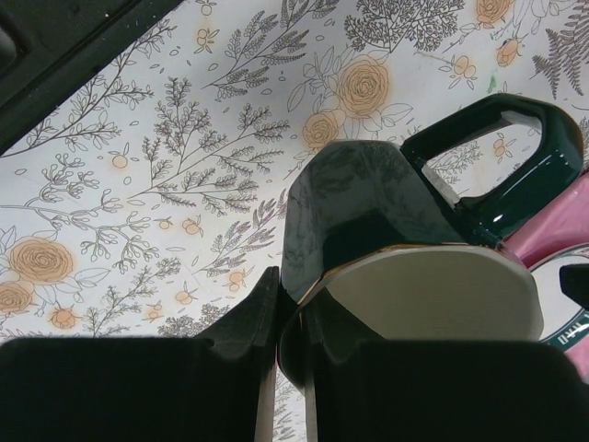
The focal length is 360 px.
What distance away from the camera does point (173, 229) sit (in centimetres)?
27.1

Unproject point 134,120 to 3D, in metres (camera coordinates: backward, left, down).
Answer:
(-0.226, 0.101, -0.066)

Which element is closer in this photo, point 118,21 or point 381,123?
point 118,21

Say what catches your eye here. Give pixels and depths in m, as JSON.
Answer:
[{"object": "mug", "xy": [363, 197], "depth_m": 0.117}]

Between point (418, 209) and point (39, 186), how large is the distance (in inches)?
9.36

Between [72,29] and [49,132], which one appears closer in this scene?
[72,29]

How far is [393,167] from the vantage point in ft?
0.432

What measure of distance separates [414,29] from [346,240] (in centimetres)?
20.6

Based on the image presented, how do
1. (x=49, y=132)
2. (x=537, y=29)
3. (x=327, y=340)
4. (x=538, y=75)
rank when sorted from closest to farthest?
(x=327, y=340), (x=49, y=132), (x=537, y=29), (x=538, y=75)

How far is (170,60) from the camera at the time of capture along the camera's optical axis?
21.5cm

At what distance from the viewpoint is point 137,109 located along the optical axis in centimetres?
22.4

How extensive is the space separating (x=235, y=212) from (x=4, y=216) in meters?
0.152

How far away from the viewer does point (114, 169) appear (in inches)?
9.37

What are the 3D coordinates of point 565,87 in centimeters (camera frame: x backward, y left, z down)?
(-29.6, -22.4, -11.4)

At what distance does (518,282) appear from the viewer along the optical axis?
0.104 metres

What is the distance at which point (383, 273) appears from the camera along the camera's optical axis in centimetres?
14.8

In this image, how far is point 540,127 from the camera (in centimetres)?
10.3

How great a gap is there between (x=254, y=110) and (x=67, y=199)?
5.45 inches
